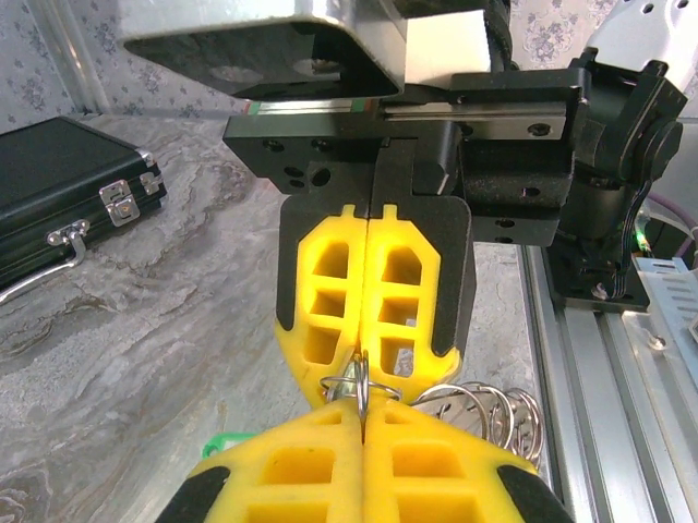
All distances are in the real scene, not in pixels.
Query: How far from the spot at pixel (377, 256) is the spot at pixel (14, 270)?
Result: It comes to 38.0 centimetres.
Query: Give an estimate of the distance between the spot at pixel (397, 142) and the spot at pixel (537, 430).
Result: They're about 21.5 centimetres apart.
Query: Measure the spot at pixel (319, 478) to the spot at pixel (233, 248), straight line.
Result: Looks like 35.2 centimetres.
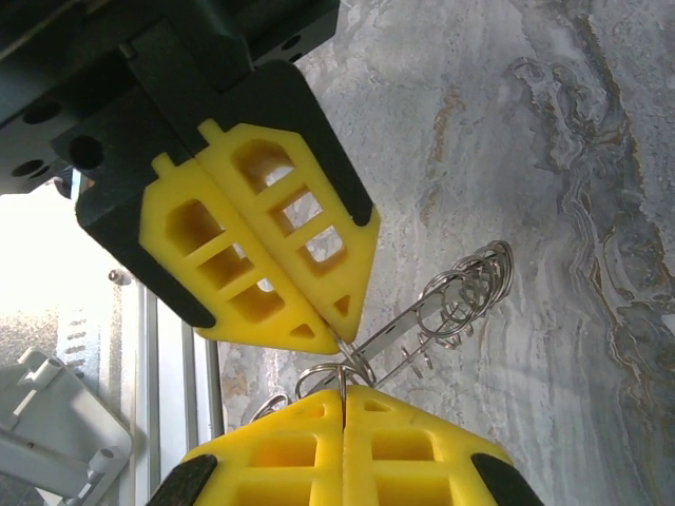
Query: How far from the spot at pixel (97, 174) is the spot at pixel (295, 487)?
Result: It comes to 6.8 centimetres.
Query: Give an estimate of the distance between the spot at pixel (439, 361) and the spot at pixel (652, 67).
Result: They're about 26.7 centimetres apart.
Query: Measure the spot at pixel (2, 376) to the spot at pixel (25, 132), straight line.
Result: Looks like 29.6 centimetres.
